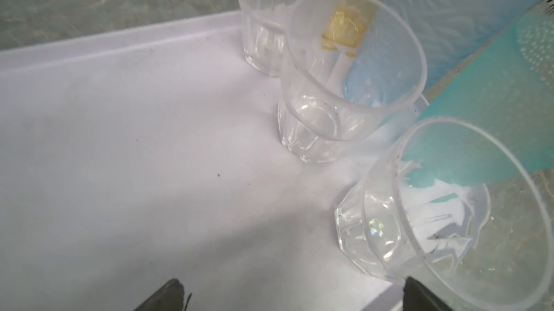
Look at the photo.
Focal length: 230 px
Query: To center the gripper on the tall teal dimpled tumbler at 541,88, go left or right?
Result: Right.
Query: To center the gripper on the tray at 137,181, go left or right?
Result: Left.
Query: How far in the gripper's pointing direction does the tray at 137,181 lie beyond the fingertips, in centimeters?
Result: 7.6 cm.
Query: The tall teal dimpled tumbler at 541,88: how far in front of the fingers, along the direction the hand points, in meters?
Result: 0.045 m.
